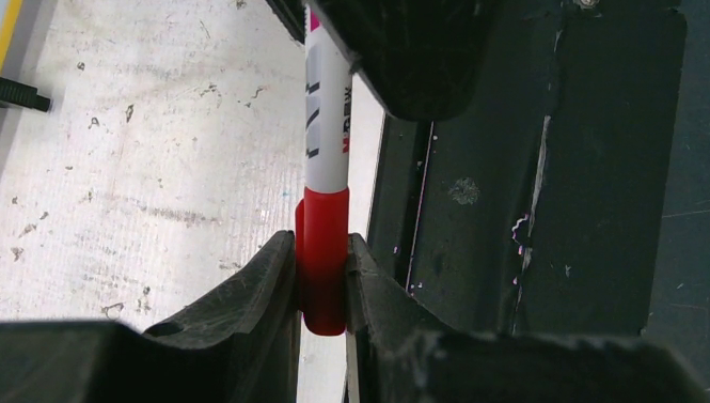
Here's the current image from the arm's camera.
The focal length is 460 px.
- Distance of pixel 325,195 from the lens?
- It's roughly 10.5 centimetres from the lens.
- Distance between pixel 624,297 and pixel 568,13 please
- roughly 16.5 centimetres
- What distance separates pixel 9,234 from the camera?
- 27.9 centimetres, roughly.
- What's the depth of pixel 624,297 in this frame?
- Looks like 26.4 centimetres.
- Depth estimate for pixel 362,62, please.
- Around 6.0 centimetres.
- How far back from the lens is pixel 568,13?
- 26.8 centimetres, roughly.
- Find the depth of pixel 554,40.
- 26.8 centimetres.
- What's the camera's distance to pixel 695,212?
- About 26.3 centimetres.
